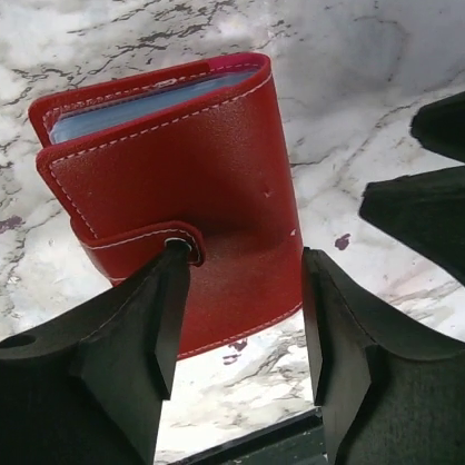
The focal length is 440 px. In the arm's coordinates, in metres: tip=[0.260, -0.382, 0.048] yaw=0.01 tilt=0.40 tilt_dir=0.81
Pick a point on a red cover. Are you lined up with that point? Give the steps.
Red cover: pixel (196, 170)
Going straight down, the gripper lands at: (239, 248)
Offset right in the image ≈ -0.012 m
Offset up in the image ≈ 0.033 m
Image right, in the arm's axes = (cos(yaw), sin(yaw)) = (cos(0.01), sin(0.01)) = (1.000, 0.010)
Image up, in the arm's axes = (-sin(yaw), cos(yaw)) = (-0.010, 1.000)
Move = offset right · image right + offset up · image up = -0.012 · (1.000, 0.010) + 0.033 · (-0.010, 1.000) = (-0.012, 0.033) m
Target = tip + move = (0.260, -0.382) + (-0.012, 0.033) = (0.248, -0.349) m
Length of the move = √((-0.012)² + 0.033²) = 0.035 m
Lined up (within 0.02 m)? 0.035 ≥ 0.02, so no
